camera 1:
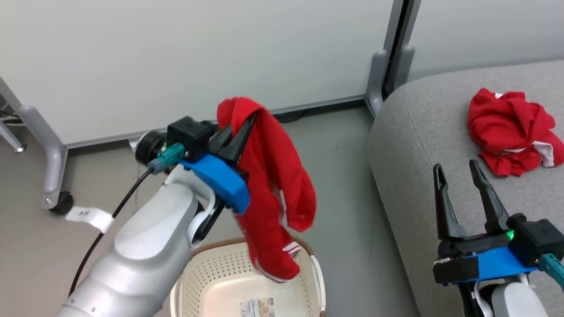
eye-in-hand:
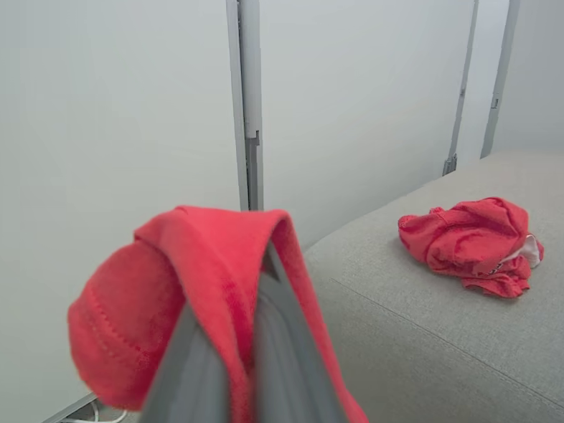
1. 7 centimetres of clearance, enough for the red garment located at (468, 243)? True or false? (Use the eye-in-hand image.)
False.
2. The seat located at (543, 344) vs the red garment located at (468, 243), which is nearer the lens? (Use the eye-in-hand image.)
The seat.
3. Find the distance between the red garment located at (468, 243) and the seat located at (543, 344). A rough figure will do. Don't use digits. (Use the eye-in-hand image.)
Thirteen centimetres.
